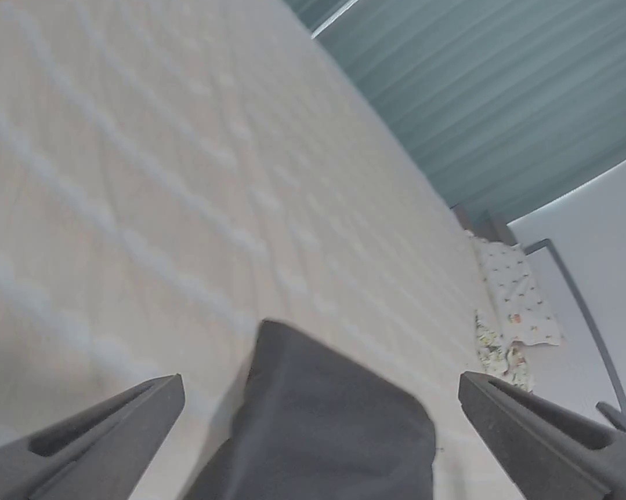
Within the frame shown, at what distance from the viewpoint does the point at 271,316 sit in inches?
10.74

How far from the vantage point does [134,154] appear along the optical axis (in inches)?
8.84

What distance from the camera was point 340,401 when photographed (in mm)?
257

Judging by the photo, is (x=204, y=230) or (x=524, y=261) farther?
(x=524, y=261)

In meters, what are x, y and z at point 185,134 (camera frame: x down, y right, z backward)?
(-0.116, -0.130, -0.280)

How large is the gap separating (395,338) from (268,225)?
0.27 m

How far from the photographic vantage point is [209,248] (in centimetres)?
25.1

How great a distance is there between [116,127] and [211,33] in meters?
0.31

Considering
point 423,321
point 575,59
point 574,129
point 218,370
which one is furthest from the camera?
point 574,129

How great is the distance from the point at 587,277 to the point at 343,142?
5.455 feet

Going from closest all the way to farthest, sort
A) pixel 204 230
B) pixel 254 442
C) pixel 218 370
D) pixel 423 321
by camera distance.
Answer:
1. pixel 254 442
2. pixel 218 370
3. pixel 204 230
4. pixel 423 321

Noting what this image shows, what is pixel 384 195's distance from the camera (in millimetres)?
715

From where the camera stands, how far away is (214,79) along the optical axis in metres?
0.36

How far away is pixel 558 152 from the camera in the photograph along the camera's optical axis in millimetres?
1501

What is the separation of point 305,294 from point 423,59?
1.49 m

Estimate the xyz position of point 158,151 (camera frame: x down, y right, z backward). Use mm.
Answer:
(-88, -140, -247)

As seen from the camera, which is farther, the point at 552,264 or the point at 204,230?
the point at 552,264

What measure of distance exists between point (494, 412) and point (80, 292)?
0.692ft

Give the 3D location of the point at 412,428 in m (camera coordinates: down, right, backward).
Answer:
(0.215, 0.117, -0.322)

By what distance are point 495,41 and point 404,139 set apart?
0.72 metres

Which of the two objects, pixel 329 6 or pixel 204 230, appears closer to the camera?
pixel 204 230

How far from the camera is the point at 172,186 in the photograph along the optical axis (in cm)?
24.5

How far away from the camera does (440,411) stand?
457 millimetres
